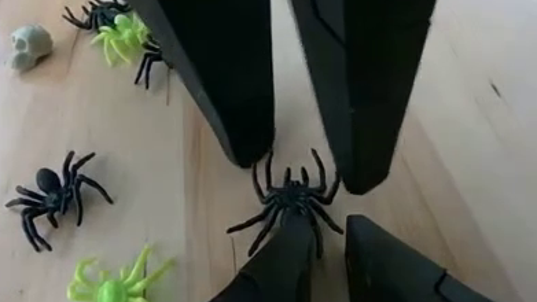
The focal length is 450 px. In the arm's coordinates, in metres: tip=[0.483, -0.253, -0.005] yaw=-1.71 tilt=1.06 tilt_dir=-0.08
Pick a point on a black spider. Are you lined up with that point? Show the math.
Black spider: pixel (291, 199)
Where the gripper would land if it went straight down: (329, 242)
Gap right in the image ≈ -0.009 m
Gap up in the image ≈ 0.013 m
Image right, in the arm's axes = (cos(yaw), sin(yaw)) = (cos(-1.71), sin(-1.71)) = (-0.139, -0.990)
Image up, in the arm's axes = (-sin(yaw), cos(yaw)) = (0.990, -0.139)
Move = gap right · image right + gap up · image up = -0.009 · (-0.139, -0.990) + 0.013 · (0.990, -0.139) = (0.014, 0.007) m
Goal = tip + move = (0.483, -0.253) + (0.014, 0.007) = (0.497, -0.246) m
Distance to move = √(0.014² + 0.007²) = 0.016 m
Lined up (within 0.02 m)? 0.016 < 0.02, so yes
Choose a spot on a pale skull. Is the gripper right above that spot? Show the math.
Pale skull: pixel (30, 43)
Where the gripper would land if it went straight down: (329, 242)
Gap right in the image ≈ -0.110 m
Gap up in the image ≈ 0.090 m
Image right, in the arm's axes = (cos(yaw), sin(yaw)) = (cos(-1.71), sin(-1.71)) = (-0.139, -0.990)
Image up, in the arm's axes = (-sin(yaw), cos(yaw)) = (0.990, -0.139)
Move = gap right · image right + gap up · image up = -0.110 · (-0.139, -0.990) + 0.090 · (0.990, -0.139) = (0.104, 0.096) m
Goal = tip + move = (0.483, -0.253) + (0.104, 0.096) = (0.587, -0.157) m
Distance to move = √(0.104² + 0.096²) = 0.142 m
Lined up (within 0.02 m)? 0.142 ≥ 0.02, so no
